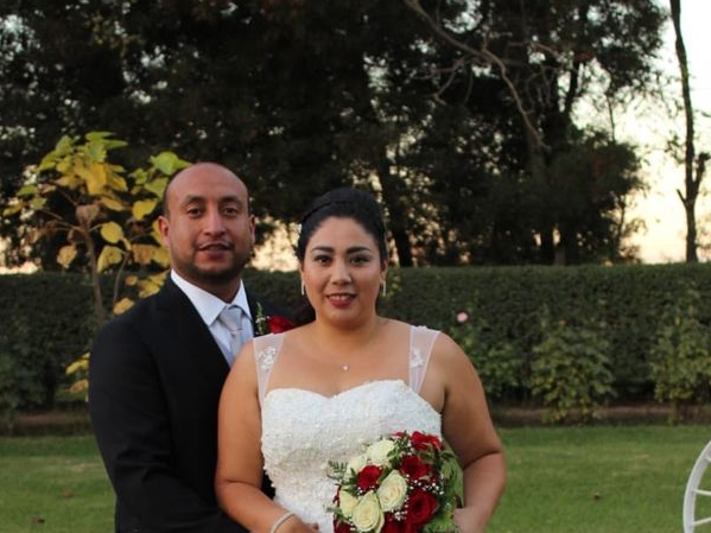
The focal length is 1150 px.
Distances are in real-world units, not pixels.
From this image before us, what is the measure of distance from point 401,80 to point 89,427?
22.6 feet

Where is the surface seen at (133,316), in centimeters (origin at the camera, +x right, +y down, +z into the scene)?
(-64, 14, 332)

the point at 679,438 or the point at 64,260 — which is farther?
the point at 679,438

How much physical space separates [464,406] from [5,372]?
1019cm

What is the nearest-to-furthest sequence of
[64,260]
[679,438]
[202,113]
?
[64,260]
[679,438]
[202,113]

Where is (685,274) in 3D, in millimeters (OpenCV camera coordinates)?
(3691, 93, 12861)

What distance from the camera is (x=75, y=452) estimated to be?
11.1 meters

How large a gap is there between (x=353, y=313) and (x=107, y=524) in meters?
5.10

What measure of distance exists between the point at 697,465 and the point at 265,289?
8.22 meters

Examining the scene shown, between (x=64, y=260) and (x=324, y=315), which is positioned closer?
(x=324, y=315)

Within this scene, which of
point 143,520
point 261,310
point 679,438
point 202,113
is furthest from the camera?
point 202,113

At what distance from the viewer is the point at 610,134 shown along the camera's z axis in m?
15.6

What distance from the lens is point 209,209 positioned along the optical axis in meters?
3.42

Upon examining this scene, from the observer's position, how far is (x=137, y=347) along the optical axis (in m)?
3.21

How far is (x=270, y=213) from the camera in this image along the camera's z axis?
15.1 m

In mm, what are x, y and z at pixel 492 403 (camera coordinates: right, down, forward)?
(1540, 1540, 12958)

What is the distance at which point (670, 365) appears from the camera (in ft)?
41.2

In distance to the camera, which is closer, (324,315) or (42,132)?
(324,315)

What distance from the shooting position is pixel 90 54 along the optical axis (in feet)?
49.0

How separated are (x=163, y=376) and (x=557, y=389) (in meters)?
9.68

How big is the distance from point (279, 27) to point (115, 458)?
1171 centimetres

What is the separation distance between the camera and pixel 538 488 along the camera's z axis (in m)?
8.64

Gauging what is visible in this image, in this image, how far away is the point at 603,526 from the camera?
7.32 m
